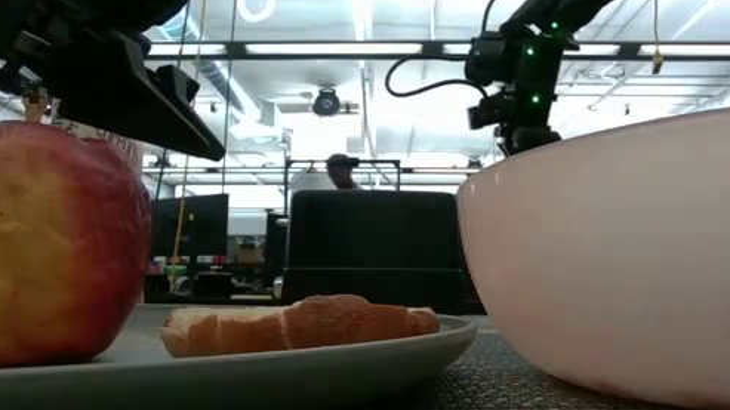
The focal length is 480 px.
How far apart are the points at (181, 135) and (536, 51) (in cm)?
49.8
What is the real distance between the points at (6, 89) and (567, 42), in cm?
58.4
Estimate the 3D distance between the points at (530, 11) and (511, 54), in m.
0.06
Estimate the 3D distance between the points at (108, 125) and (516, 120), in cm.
50.7
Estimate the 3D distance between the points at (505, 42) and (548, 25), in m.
0.06
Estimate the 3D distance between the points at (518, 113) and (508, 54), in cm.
8.9
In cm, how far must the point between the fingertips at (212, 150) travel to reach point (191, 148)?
2.0
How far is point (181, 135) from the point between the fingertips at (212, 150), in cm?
2.5
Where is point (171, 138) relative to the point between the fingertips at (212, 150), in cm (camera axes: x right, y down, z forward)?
-1.8, -0.3, -2.2
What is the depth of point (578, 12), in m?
0.62
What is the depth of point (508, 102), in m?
0.65
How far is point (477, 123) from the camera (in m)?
0.66
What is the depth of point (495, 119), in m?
0.65
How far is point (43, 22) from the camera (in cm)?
25.7
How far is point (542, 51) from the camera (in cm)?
62.4
